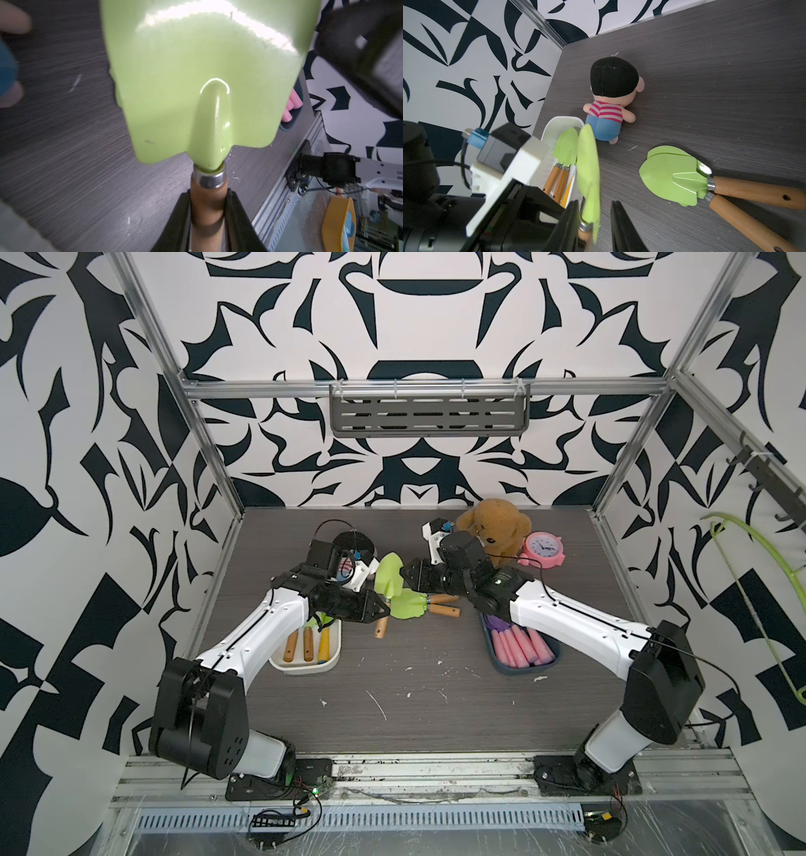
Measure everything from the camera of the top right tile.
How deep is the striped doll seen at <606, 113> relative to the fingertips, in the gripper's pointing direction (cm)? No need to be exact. 22 cm
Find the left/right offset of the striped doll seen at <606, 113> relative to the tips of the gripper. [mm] 15 mm to the right
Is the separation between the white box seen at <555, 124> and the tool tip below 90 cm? yes
